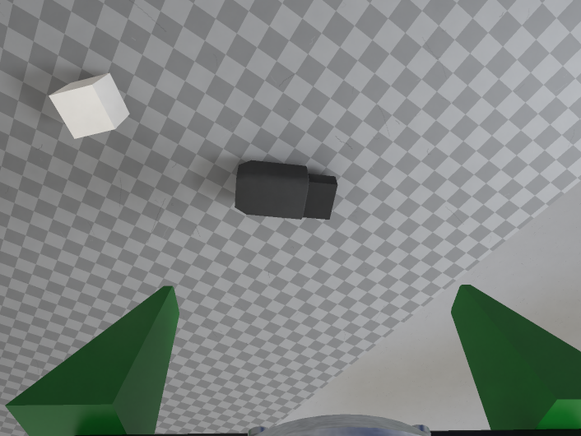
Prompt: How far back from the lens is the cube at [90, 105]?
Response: 5.9 inches

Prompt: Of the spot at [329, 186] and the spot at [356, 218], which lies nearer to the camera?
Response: the spot at [329, 186]

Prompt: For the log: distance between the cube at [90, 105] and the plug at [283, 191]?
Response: 3.5 inches

